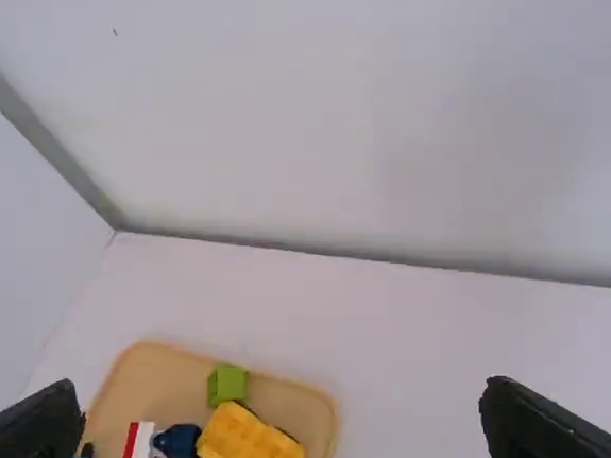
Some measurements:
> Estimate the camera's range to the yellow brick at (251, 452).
37 centimetres
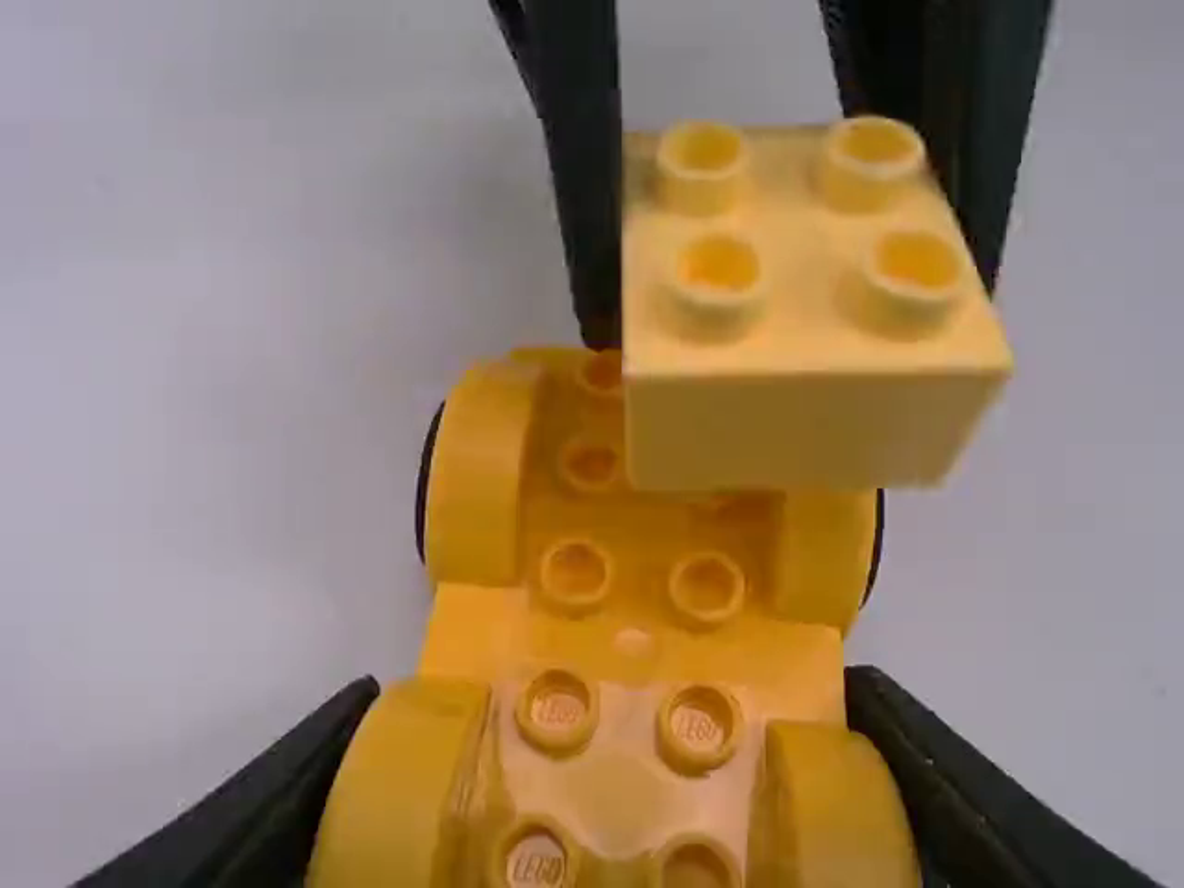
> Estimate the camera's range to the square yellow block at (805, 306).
6 centimetres
